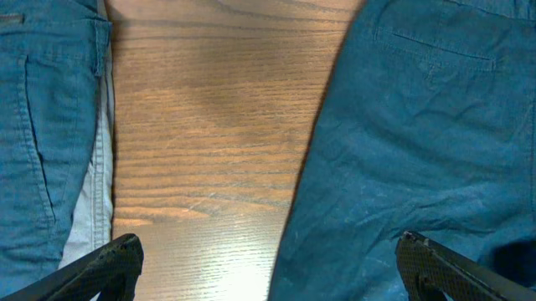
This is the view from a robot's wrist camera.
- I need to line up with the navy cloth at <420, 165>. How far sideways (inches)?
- 6.6 in right to line up with the navy cloth at <420, 165>.
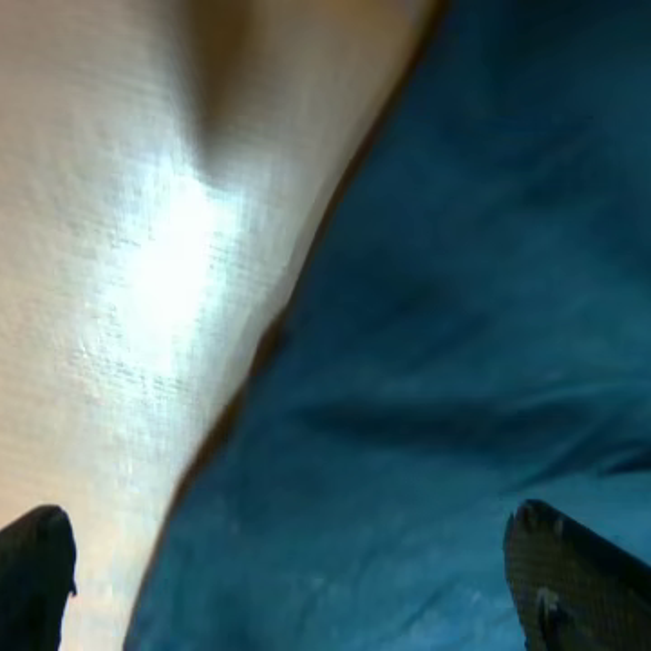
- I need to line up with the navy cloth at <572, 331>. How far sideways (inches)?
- 3.1 in right to line up with the navy cloth at <572, 331>.
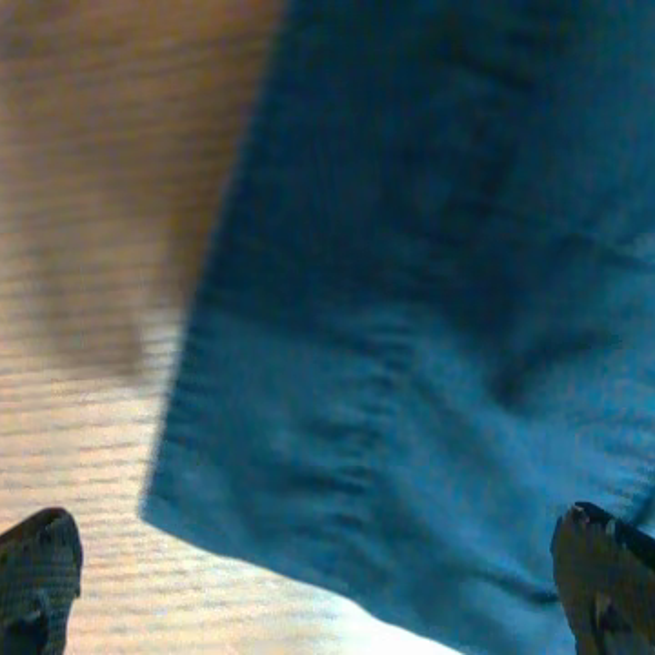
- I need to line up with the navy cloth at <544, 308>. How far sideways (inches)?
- 1.8 in right to line up with the navy cloth at <544, 308>.
